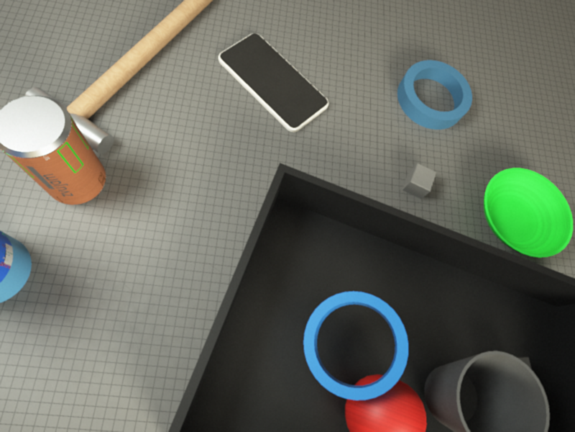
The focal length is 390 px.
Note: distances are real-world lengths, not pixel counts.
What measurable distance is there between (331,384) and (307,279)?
13.5 cm

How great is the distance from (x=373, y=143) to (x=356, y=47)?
0.168 meters

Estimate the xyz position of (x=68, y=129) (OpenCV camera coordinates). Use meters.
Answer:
(-0.202, -0.080, 0.360)

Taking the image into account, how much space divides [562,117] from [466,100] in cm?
17.9

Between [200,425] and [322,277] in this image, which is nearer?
[200,425]

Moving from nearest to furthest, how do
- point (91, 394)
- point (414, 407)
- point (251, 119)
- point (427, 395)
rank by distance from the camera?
point (414, 407) → point (91, 394) → point (427, 395) → point (251, 119)

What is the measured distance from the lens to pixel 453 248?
1.479 ft

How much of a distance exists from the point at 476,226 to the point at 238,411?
1.237 feet

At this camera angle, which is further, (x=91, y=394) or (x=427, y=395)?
(x=427, y=395)

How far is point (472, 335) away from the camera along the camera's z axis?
470 mm

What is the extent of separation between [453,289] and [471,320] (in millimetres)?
41

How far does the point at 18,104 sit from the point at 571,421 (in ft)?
2.100

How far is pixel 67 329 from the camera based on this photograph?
1.349ft

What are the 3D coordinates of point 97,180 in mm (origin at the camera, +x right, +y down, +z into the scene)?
(-216, -40, 444)

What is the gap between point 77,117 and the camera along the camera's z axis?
467 millimetres

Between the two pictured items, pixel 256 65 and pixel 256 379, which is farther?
pixel 256 65

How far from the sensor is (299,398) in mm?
418

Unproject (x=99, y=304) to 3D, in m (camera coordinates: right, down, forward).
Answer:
(-0.204, 0.095, 0.424)

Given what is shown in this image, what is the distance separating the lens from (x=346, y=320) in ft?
1.489

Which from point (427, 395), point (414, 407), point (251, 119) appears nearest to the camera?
point (414, 407)

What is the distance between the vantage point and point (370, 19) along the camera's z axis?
626 millimetres

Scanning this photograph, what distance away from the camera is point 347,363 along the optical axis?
0.438 m

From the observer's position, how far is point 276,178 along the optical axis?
1.388 ft
